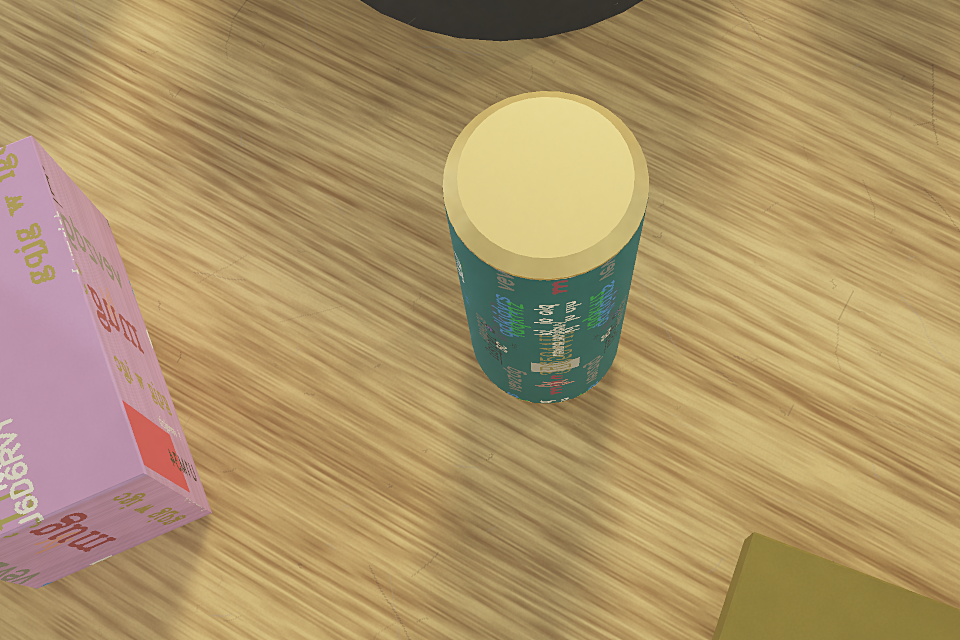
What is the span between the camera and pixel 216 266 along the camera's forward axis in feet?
1.435

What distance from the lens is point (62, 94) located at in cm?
46.5

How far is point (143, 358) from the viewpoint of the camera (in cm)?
40.3

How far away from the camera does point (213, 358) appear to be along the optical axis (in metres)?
0.426

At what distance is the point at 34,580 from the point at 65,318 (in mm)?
97

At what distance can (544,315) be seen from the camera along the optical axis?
1.041 feet

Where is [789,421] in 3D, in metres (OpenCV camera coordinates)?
(0.108, 0.036, 0.407)

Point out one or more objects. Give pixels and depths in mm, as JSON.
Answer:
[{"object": "can", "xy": [545, 239], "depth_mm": 289}]

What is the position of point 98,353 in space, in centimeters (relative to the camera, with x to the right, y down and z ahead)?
(-11.6, 1.0, 35.3)

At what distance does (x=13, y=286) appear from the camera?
36.1cm

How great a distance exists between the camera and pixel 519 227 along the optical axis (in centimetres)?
29.1

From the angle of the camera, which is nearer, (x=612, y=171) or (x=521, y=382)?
(x=612, y=171)

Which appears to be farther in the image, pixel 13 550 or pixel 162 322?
pixel 162 322

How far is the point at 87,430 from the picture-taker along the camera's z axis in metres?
0.345

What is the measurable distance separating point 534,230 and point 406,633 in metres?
0.167

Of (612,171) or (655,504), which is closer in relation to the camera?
(612,171)

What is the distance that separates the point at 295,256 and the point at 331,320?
0.030 metres

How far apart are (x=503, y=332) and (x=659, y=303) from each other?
10.1cm
